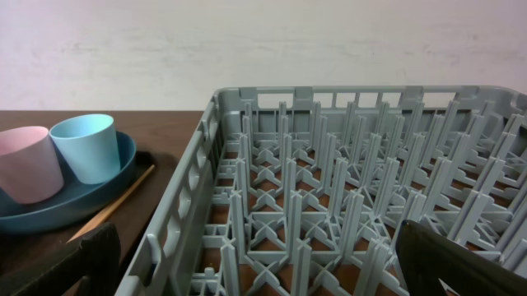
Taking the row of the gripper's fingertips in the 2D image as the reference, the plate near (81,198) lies above it.
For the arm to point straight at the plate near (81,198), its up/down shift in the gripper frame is 10.8 cm down.
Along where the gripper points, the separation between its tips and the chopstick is 20.6 cm.
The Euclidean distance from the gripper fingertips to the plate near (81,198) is 29.2 cm.
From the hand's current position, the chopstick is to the left.
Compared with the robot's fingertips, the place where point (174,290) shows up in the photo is lower.
